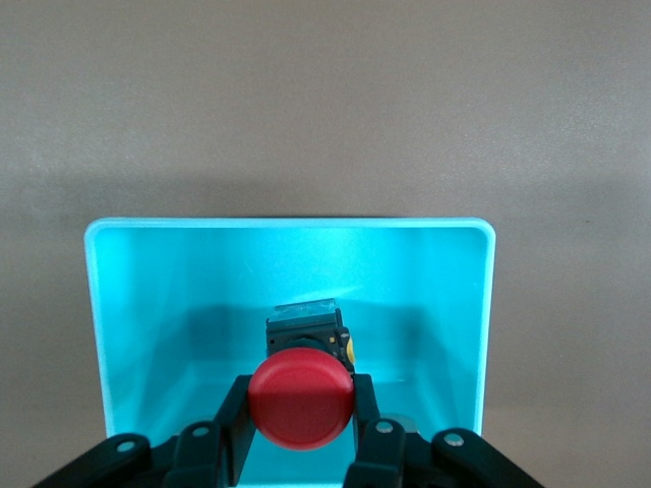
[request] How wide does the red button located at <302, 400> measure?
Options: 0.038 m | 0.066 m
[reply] 0.038 m
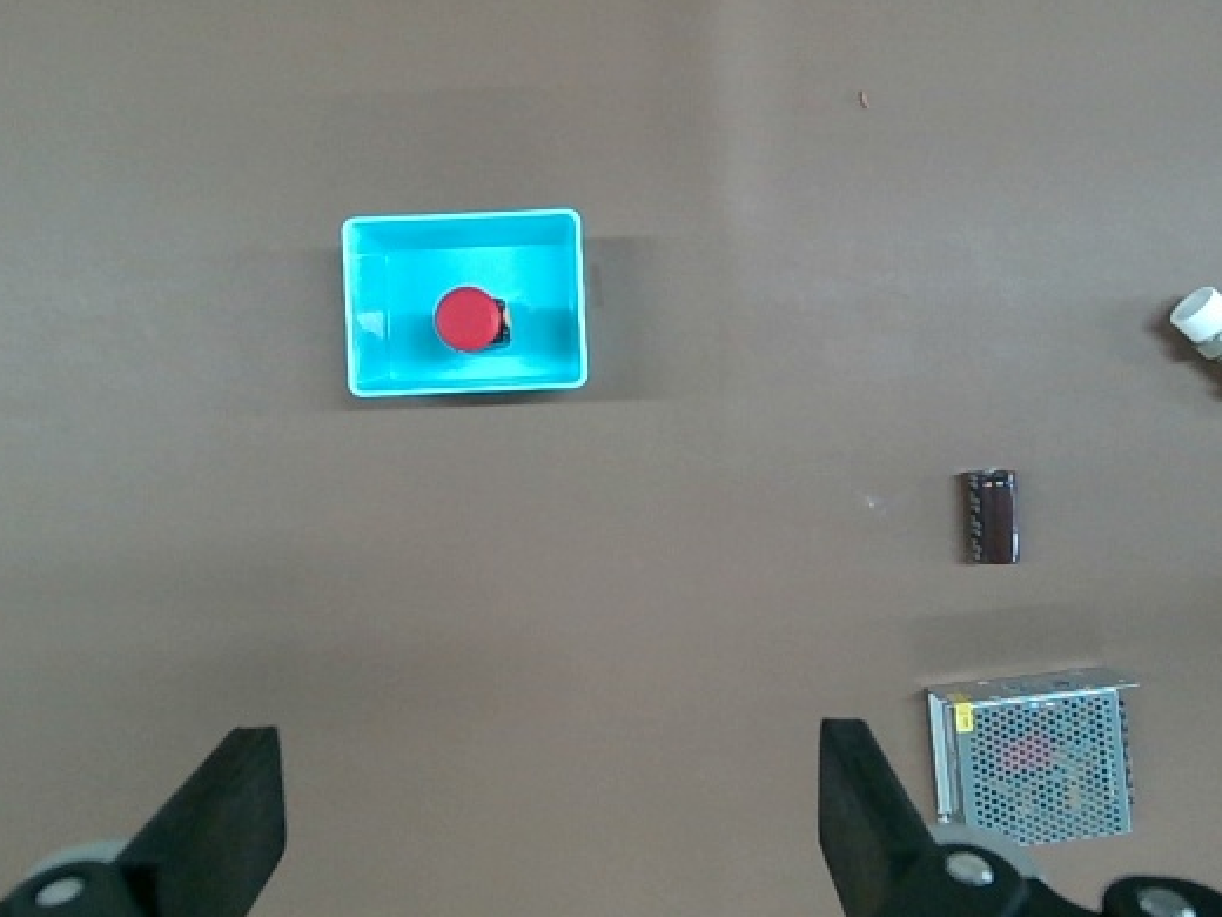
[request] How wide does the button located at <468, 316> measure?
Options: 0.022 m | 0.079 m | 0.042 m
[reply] 0.042 m
